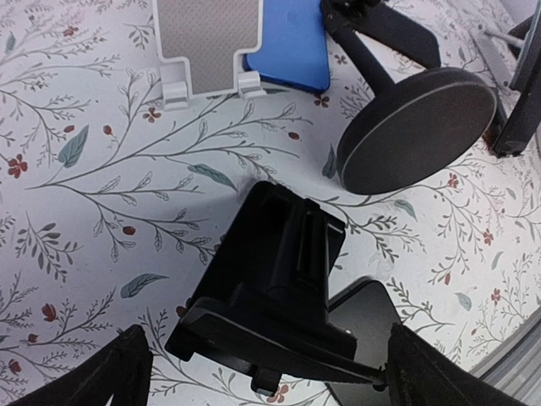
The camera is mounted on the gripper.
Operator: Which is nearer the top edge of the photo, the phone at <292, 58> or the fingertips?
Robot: the phone at <292, 58>
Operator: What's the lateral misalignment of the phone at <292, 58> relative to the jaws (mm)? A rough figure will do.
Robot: 18mm right
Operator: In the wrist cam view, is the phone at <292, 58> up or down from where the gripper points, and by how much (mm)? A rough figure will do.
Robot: 97mm up
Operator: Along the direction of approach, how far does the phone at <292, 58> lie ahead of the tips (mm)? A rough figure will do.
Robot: ~170mm
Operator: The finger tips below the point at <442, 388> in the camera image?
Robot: no
